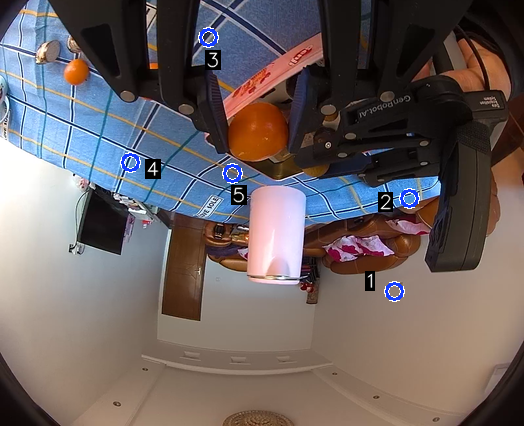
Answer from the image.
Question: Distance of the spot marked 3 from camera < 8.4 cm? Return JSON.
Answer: {"result": false}

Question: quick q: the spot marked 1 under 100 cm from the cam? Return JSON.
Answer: {"result": false}

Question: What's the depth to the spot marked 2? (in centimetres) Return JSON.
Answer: {"result_cm": 37.5}

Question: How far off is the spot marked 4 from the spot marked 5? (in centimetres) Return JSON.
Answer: {"result_cm": 22.3}

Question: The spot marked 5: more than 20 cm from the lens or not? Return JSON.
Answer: {"result": true}

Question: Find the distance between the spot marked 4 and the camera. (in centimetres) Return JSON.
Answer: {"result_cm": 35.5}

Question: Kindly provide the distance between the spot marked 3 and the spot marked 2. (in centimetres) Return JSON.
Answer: {"result_cm": 48.5}

